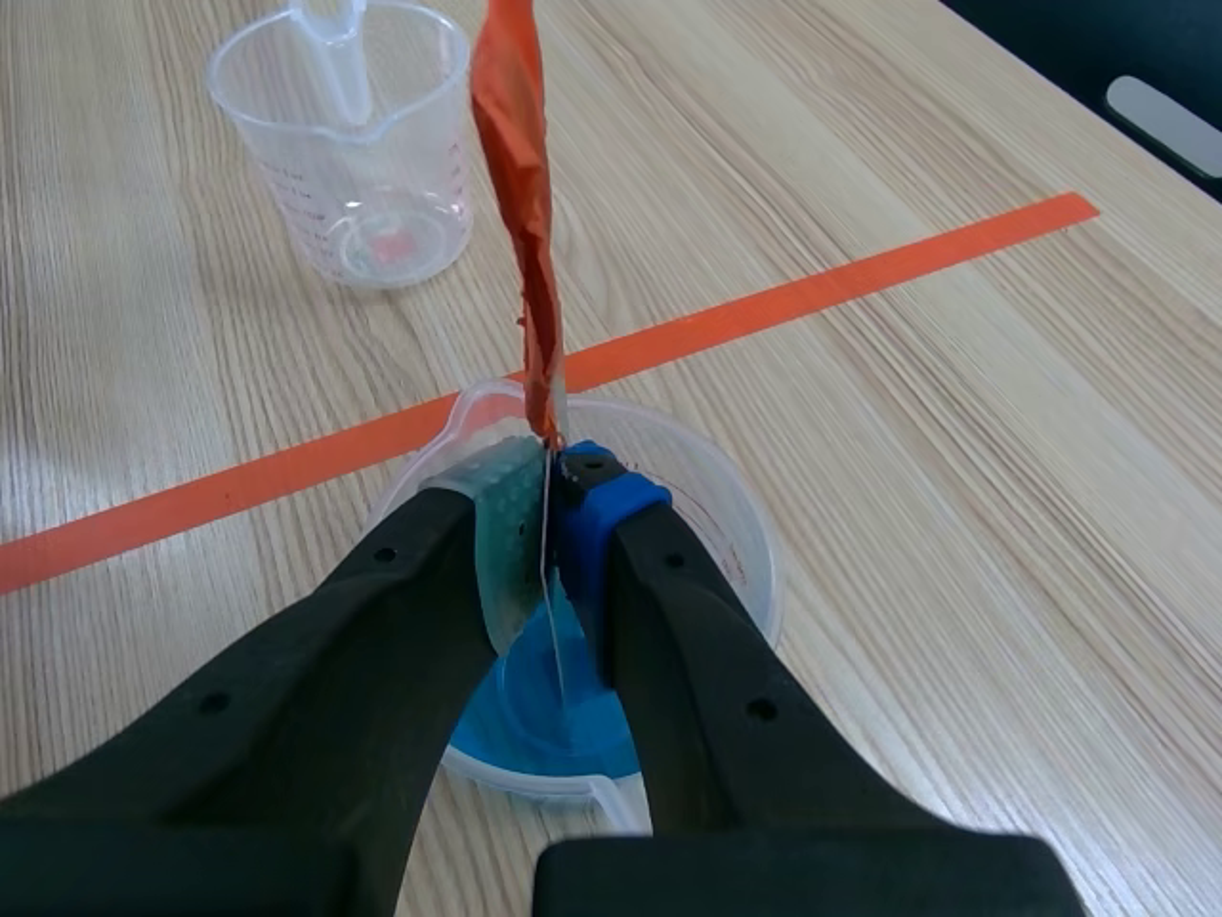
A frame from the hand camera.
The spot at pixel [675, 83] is 0 inches above the work surface.
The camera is 9 inches above the work surface.
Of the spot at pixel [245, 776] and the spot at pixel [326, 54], the spot at pixel [245, 776] is higher.
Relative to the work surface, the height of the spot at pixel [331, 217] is 2 inches.
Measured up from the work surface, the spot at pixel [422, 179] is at 2 inches.
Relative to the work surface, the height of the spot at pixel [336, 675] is 6 inches.
